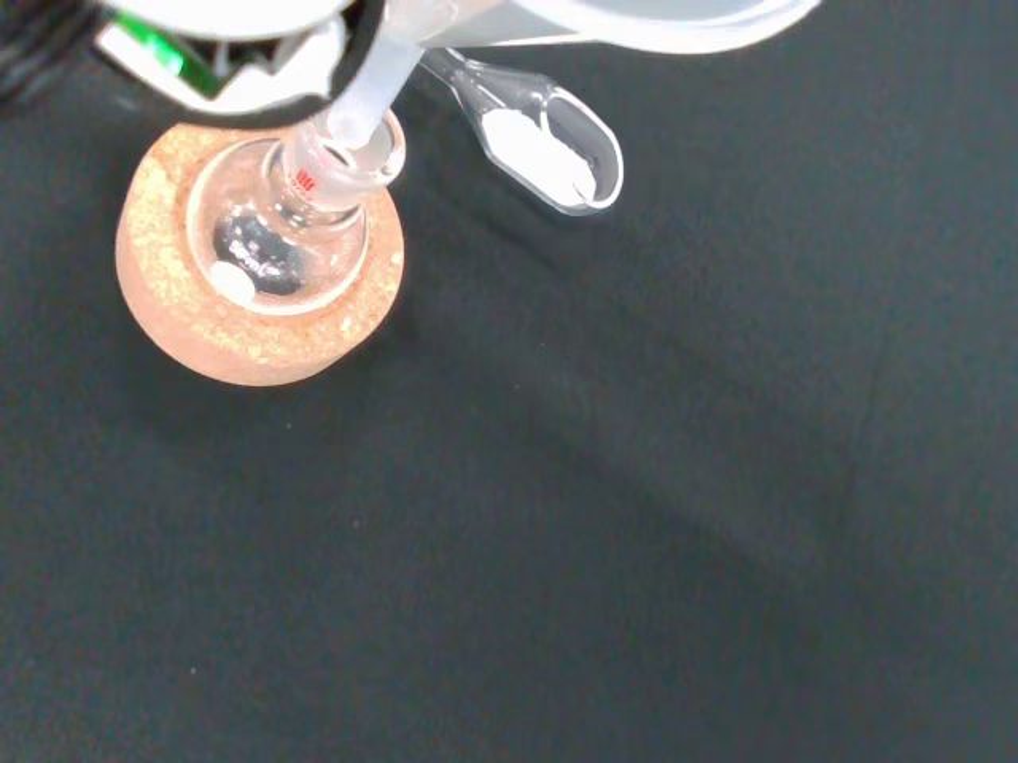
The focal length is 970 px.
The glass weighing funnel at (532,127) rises 1.8 cm from the tabletop.
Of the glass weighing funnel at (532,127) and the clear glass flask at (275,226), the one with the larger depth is the glass weighing funnel.
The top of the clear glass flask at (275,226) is 9.9 cm above the tabletop.
